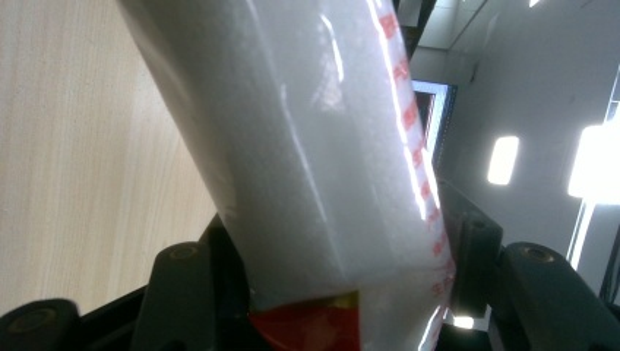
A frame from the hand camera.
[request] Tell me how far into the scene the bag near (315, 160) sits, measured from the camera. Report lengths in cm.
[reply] 6.1 centimeters
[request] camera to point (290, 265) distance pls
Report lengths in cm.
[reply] 6.8 centimeters
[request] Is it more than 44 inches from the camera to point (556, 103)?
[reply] yes
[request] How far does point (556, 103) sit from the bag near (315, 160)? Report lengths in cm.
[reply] 330.2 centimeters
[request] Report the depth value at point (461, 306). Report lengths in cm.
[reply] 7.4 centimeters
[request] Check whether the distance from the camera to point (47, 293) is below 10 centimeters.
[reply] no
